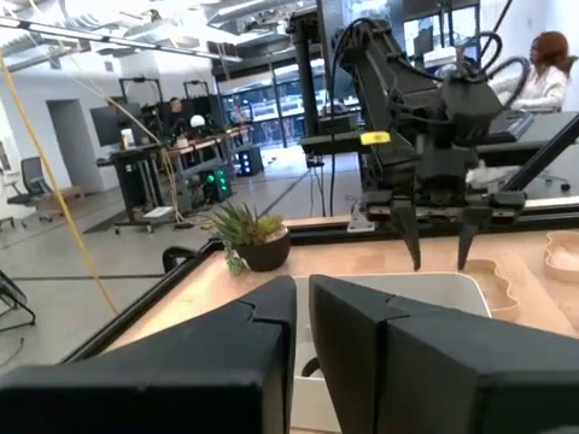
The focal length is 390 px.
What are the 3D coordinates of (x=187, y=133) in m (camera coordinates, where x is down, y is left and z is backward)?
(-1.028, 1.255, -4.721)

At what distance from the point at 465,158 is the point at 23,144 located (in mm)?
6177

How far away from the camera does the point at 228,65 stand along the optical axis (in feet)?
16.418

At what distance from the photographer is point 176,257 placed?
2.504 ft

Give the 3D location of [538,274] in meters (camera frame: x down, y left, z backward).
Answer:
(0.074, -0.318, -0.521)

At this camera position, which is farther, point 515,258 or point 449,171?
point 515,258

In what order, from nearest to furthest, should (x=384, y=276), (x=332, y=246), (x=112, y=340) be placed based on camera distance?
(x=384, y=276)
(x=112, y=340)
(x=332, y=246)

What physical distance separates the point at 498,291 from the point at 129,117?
4.456m

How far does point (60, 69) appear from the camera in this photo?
4963mm

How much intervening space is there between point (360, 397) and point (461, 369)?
0.031 metres

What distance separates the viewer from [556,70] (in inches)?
118.70

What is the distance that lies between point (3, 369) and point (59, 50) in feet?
13.758

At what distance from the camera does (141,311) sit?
58.5cm

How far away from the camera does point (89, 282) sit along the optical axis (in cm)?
324.0

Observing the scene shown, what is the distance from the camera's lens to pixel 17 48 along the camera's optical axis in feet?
15.048

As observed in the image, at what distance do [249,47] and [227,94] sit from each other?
697 mm

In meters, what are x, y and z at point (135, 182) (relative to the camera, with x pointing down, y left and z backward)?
(-0.419, 1.876, -4.631)

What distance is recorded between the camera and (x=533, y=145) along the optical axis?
103.6cm

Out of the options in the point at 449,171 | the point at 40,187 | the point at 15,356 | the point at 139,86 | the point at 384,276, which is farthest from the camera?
the point at 40,187

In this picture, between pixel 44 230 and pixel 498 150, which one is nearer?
pixel 498 150

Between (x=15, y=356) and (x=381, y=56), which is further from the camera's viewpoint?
(x=15, y=356)

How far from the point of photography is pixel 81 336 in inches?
93.10

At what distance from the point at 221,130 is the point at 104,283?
2525 millimetres
